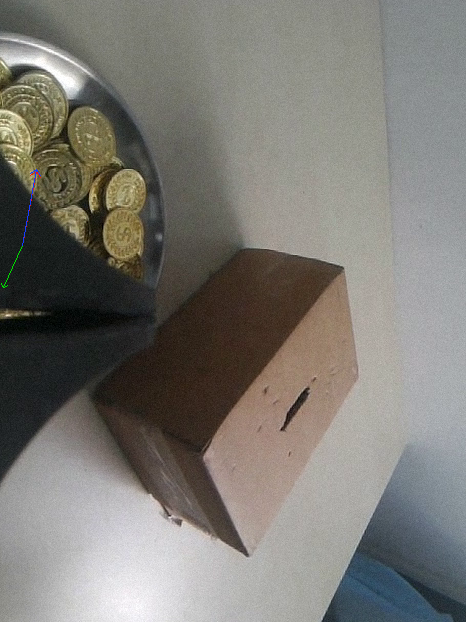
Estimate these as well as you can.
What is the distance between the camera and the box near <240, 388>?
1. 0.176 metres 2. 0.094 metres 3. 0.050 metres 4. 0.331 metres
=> 4
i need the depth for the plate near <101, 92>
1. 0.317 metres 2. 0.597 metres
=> 1
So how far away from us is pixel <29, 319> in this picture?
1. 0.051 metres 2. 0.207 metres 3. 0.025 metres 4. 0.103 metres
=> 4
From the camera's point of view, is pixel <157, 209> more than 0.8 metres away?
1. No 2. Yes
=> 1
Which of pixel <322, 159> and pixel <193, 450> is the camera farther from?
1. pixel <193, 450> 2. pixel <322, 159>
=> 2
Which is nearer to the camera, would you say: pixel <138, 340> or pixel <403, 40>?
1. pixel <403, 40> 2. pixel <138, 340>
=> 2
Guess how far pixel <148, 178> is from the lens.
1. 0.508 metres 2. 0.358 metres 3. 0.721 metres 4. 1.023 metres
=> 2
